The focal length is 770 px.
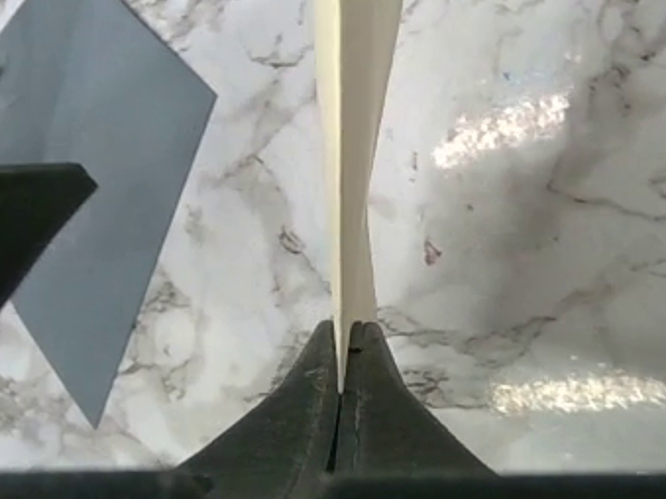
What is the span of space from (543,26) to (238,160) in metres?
0.145

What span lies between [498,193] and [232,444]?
6.52 inches

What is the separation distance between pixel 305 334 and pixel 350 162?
0.174m

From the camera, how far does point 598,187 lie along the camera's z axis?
0.704 ft

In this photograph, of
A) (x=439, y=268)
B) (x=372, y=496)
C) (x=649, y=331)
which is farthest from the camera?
(x=439, y=268)

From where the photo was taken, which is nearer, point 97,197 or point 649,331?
point 649,331

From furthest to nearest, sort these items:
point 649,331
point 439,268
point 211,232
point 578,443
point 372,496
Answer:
point 211,232, point 439,268, point 578,443, point 649,331, point 372,496

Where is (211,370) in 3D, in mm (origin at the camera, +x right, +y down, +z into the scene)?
(-55, 55, 356)

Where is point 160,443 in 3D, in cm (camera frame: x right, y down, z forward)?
(-8.7, 9.8, 39.7)

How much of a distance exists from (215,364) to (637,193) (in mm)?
212

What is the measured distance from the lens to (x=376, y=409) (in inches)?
3.95

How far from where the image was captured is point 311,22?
281mm

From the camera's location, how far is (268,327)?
32.3cm

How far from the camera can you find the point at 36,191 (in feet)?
0.992

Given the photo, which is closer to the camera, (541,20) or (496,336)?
(541,20)

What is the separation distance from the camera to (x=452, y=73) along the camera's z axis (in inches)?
9.56

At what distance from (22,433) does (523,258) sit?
39.5cm

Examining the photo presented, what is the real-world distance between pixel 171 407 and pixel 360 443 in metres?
0.311

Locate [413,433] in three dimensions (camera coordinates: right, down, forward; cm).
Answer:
(1.0, 2.2, 9.2)

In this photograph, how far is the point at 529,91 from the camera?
22.5 centimetres

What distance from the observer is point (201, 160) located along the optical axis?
0.338 metres

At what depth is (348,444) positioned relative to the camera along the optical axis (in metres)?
0.089

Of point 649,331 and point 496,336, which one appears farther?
point 496,336
